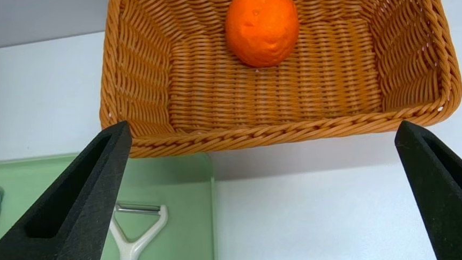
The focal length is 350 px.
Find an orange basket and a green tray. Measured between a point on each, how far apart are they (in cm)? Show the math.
Orange basket: pixel (369, 76), depth ≈ 35.5 cm
Green tray: pixel (171, 180), depth ≈ 36.8 cm
Offset in the image plane ≈ 23.1 cm
Depth offset = 36.8 - 35.5 = 1.3 cm
Total distance = √(offset in the image plane² + depth offset²) = √(23.1² + 1.3²) = 23.1 cm
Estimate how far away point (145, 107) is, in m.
0.35
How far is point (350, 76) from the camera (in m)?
0.36
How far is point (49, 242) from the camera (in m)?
0.07
